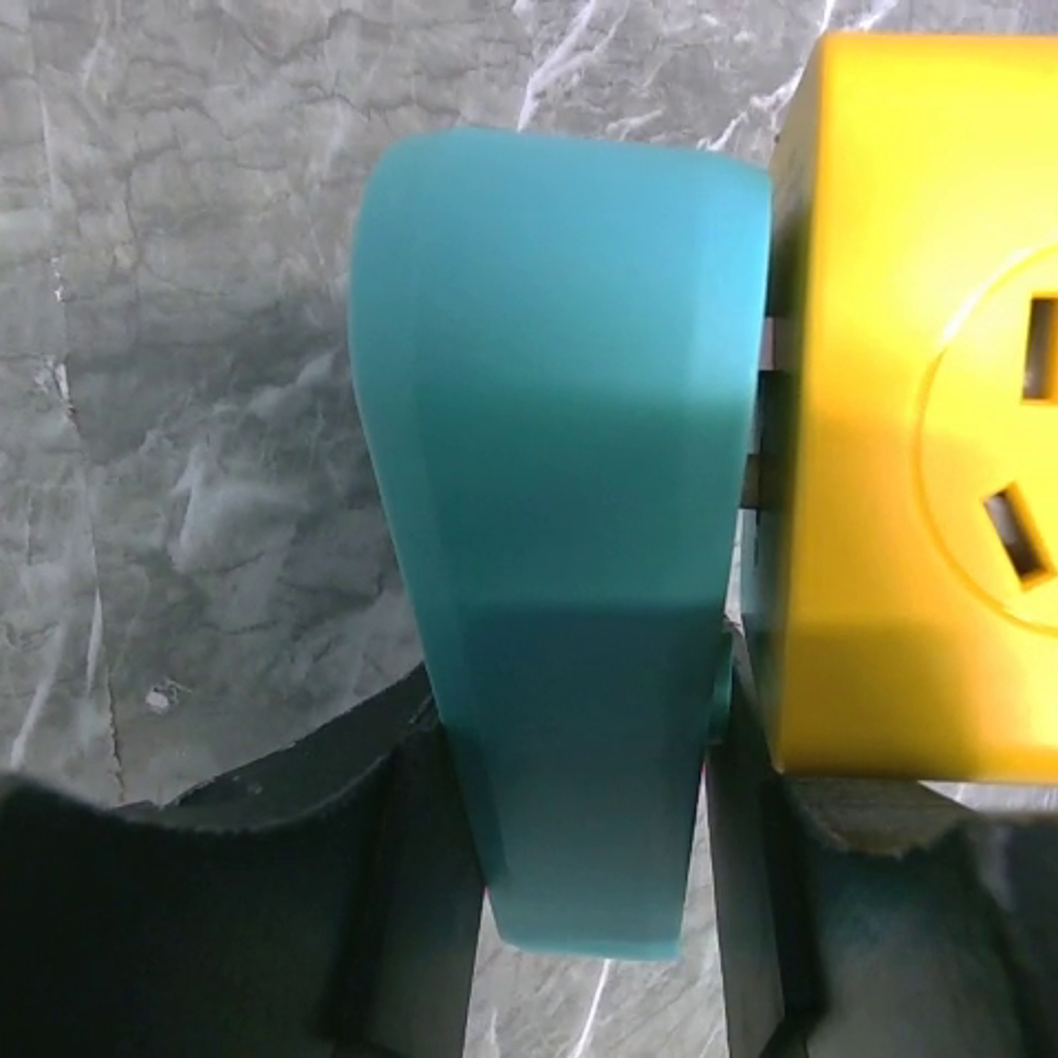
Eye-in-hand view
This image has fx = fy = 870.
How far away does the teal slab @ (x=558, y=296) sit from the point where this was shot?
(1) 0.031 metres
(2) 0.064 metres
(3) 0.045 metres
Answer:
(2) 0.064 metres
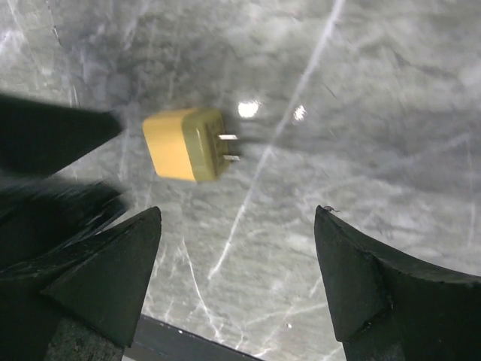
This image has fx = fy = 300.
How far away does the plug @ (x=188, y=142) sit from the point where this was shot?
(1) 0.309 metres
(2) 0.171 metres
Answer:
(2) 0.171 metres
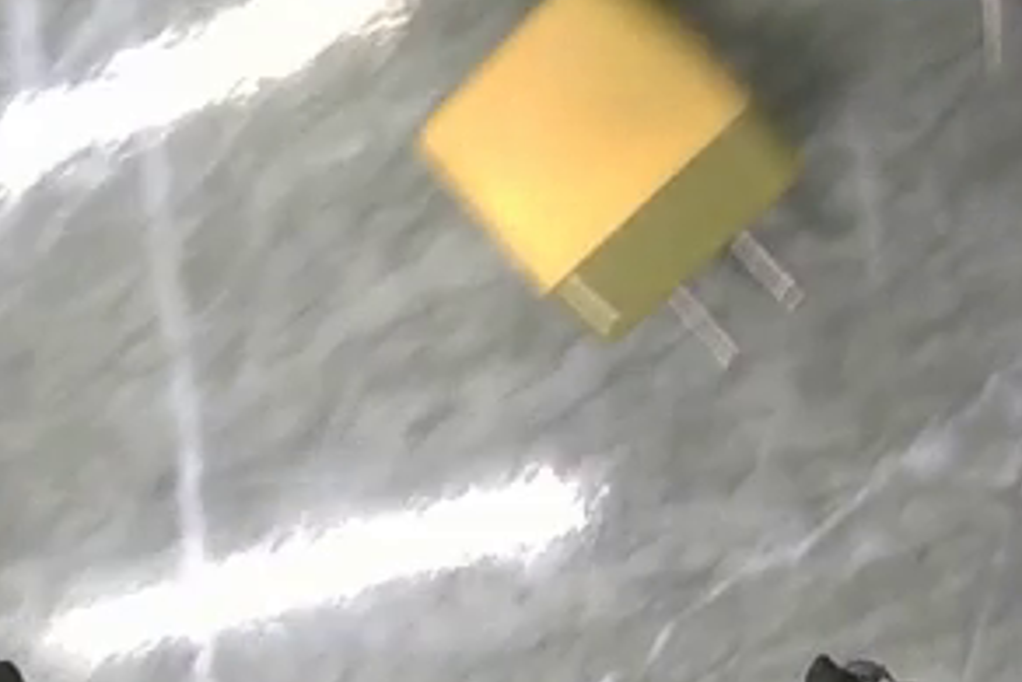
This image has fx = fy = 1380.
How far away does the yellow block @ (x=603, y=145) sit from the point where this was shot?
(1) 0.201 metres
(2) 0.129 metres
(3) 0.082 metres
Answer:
(1) 0.201 metres
